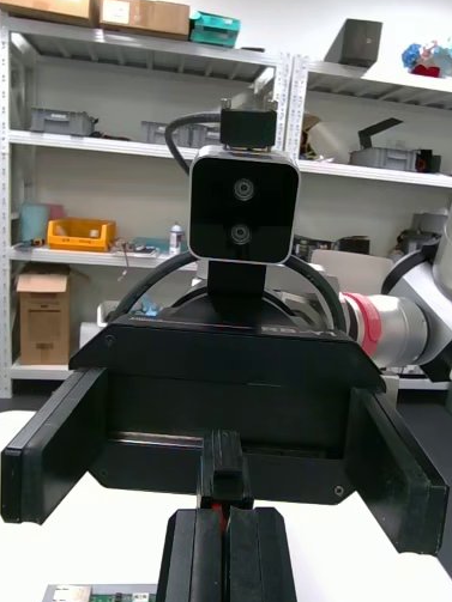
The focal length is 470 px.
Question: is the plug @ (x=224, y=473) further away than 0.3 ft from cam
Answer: yes

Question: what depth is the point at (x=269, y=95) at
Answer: 8.7 ft, roughly.

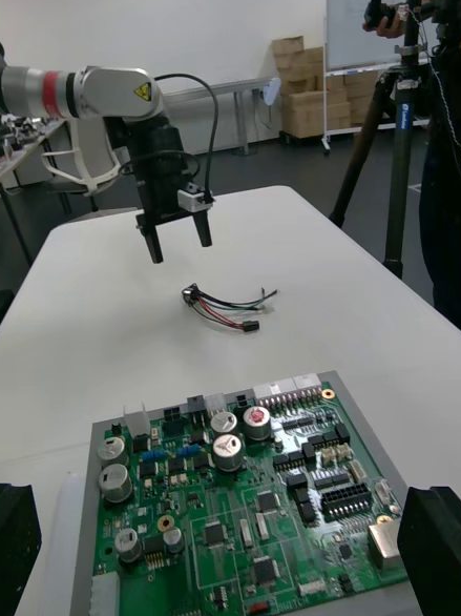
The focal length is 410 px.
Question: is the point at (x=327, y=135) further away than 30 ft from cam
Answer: no

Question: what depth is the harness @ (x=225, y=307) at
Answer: 2.3 ft, roughly.

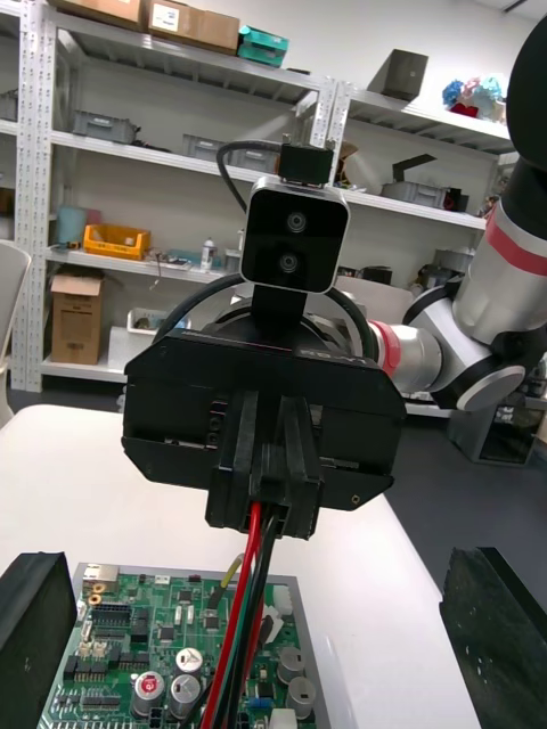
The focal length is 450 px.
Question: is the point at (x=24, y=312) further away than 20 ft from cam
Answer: no

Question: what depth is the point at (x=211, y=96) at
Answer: 8.9 ft, roughly.

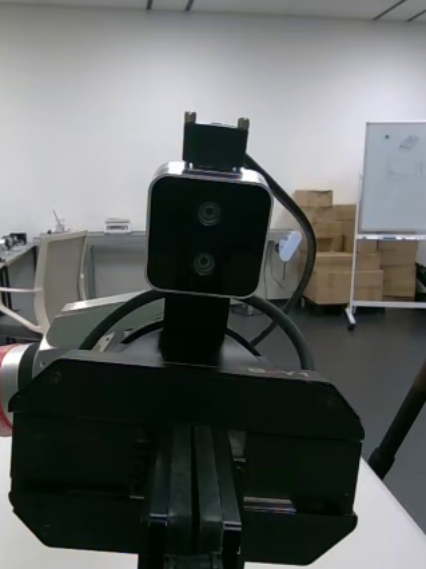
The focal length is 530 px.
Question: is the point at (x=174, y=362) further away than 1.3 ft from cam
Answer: no

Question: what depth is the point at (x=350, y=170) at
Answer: 17.3 ft, roughly.

